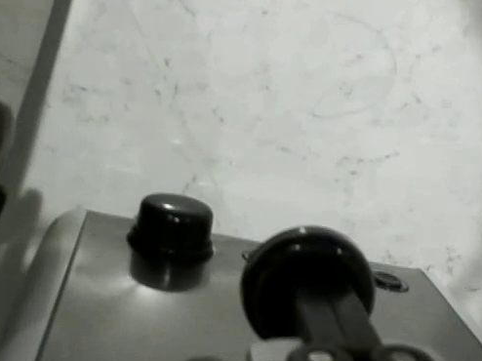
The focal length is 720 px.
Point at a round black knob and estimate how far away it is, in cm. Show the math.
Location: (170, 236)
Opposite edges: (132, 228), (211, 228)
Size in pixels = 211 - 132 = 79 px
Physical size ≈ 2.8 cm
Distance = focal length × physical size / size in pixels = 720 × 2.8 / 79 = 25.5 cm
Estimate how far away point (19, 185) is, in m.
0.287
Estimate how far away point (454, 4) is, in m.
0.264
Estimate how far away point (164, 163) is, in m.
0.284
